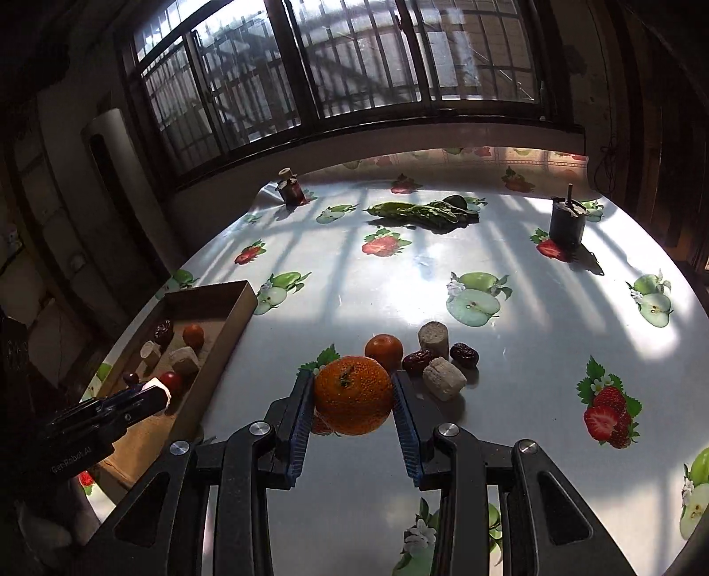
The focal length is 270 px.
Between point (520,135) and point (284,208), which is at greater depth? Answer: point (520,135)
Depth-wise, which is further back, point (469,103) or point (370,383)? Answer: point (469,103)
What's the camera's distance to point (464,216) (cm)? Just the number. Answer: 38
